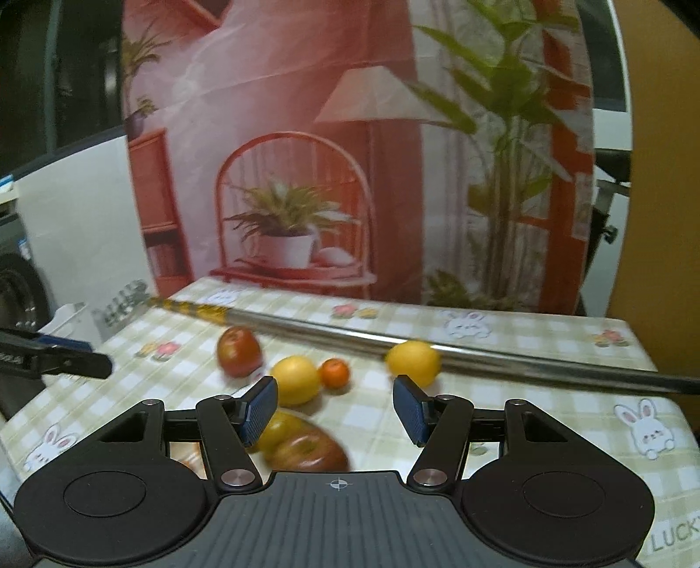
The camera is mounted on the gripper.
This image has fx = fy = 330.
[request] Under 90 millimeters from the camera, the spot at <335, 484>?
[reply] Yes.
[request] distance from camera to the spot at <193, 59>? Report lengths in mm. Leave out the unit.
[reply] 606
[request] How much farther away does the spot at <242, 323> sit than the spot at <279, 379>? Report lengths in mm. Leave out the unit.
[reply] 175
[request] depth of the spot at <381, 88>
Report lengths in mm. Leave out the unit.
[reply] 557
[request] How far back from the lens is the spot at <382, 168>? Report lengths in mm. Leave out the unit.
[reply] 641
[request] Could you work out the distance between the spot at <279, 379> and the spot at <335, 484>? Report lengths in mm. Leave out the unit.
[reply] 291
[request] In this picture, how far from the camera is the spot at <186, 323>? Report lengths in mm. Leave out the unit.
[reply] 547
